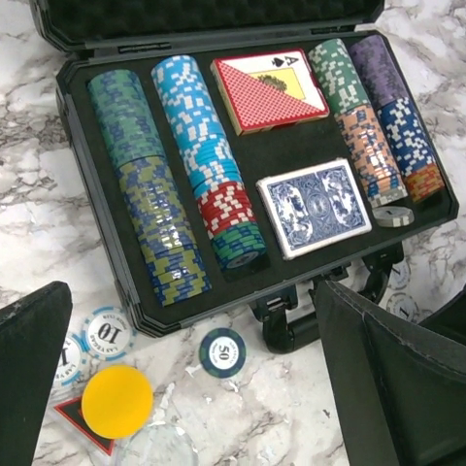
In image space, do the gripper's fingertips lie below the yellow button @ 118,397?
No.

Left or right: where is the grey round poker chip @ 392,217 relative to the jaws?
Right.

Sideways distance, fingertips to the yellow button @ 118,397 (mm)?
61 mm to the left.

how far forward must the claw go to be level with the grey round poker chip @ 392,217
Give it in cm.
About 16.8 cm.

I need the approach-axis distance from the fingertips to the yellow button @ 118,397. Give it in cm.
About 2.4 cm.

